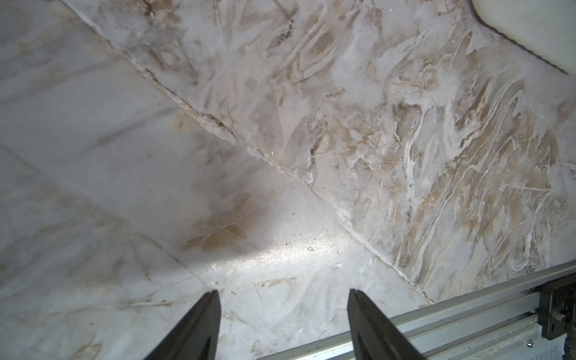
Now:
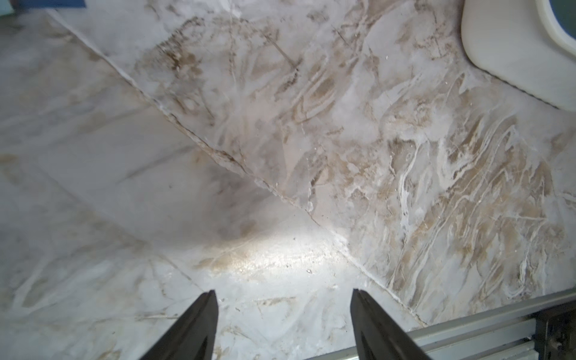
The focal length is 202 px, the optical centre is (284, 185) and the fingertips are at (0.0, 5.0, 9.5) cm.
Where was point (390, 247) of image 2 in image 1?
[396, 221]
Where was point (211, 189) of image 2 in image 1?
[198, 159]
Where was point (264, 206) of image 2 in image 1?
[259, 178]
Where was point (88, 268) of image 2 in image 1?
[56, 250]
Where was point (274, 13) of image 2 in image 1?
out of view
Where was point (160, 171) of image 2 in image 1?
[137, 137]
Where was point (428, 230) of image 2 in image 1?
[434, 203]
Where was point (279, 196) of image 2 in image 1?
[275, 166]
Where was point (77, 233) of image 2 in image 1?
[40, 211]
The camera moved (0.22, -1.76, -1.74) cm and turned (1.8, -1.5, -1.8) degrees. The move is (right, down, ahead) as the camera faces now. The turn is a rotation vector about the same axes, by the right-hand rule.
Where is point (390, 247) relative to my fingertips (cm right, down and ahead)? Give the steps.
Same point in image 1: (396, 221)
Lens distortion: small, but non-square pixels can throw off triangulation
Depth by eye ≈ 20.4 cm
Right of the camera ≈ 10.7 cm
Down from the camera ≈ 5.8 cm
From the fingertips = (right, down, depth) - fingertips = (10.7, 5.8, 20.4) - (0.0, 5.0, 9.5) = (10.7, 0.8, 10.9) cm
Is that point where the fingertips would close? no
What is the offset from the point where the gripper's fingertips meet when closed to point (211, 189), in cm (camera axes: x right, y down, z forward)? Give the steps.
Same point in image 1: (198, 159)
Lens distortion: small
Without the rotation = (198, 159) rotated by (-1.8, 1.5, 1.8) degrees = (205, 163)
Parallax in y = 163 - 189 = -26 px
Pixels from centre = 163 - 185 = -22 px
Depth = (focal length * move down - pixels from centre * move ahead) / parallax = (202 * (-1.76) - (-22) * (-1.74)) / (-26) = (-355.52 - 38.28) / (-26) = -393.8 / (-26) = 15.1 cm
Right of the camera = (x - centre x) * depth / focal length = (211 - 284) * 15.1 / 202 = -5.5 cm
Down from the camera = (y - centre y) * depth / focal length = (189 - 185) * 15.1 / 202 = 0.3 cm
From the fingertips = (right, down, depth) - fingertips = (-5.5, 0.3, 15.1) - (0.0, 5.0, 9.5) = (-5.5, -4.7, 5.6) cm
Is that point where the fingertips would close? no
